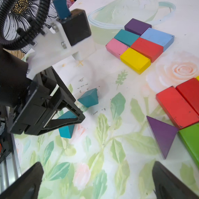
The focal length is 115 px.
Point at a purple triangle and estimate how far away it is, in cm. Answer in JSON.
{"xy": [162, 134], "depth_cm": 15.4}
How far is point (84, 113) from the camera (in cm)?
25.5
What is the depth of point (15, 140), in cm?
31.8
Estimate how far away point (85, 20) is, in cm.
13.2
